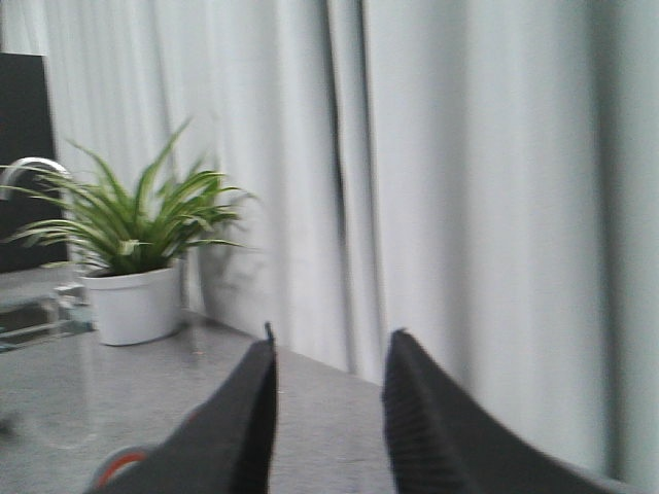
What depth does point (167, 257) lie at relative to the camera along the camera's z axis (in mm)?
948

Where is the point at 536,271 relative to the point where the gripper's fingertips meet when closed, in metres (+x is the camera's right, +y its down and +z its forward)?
(0.186, 0.000, 0.348)

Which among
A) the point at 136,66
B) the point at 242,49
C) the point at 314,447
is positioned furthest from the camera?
the point at 136,66

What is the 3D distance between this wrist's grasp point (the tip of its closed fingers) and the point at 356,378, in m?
0.600

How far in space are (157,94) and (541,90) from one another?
0.867m

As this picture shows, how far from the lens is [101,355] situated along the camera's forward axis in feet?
2.937

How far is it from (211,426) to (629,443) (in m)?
0.493

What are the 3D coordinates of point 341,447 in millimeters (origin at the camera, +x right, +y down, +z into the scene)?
(8, 217, 521)

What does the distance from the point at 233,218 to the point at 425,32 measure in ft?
1.584

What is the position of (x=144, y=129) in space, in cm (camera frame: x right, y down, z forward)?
(-41.7, -23.7, 111.9)

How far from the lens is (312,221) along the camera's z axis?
73.6 centimetres

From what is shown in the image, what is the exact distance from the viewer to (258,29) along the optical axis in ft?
2.628

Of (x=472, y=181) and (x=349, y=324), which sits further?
(x=349, y=324)

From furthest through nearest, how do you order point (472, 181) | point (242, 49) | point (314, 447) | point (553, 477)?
point (242, 49), point (472, 181), point (314, 447), point (553, 477)

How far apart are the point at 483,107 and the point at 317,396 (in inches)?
15.86

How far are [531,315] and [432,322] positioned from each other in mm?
134

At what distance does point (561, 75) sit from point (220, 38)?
1.923 feet

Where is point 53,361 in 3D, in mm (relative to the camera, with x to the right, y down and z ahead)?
(-486, 217, 882)

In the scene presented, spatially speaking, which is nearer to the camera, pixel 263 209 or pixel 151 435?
pixel 151 435

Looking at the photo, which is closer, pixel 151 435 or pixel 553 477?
pixel 553 477

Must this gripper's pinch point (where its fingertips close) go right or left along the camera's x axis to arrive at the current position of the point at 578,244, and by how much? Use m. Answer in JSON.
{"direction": "right", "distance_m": 0.214}

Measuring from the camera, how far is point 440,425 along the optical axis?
76mm

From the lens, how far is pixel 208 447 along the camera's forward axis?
72mm

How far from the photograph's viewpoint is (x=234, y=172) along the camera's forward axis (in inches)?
34.82

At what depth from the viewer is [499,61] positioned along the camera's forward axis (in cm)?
51.5

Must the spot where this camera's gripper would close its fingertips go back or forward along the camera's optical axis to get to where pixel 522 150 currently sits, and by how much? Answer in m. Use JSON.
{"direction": "forward", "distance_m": 0.344}

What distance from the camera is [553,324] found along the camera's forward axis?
46.3cm
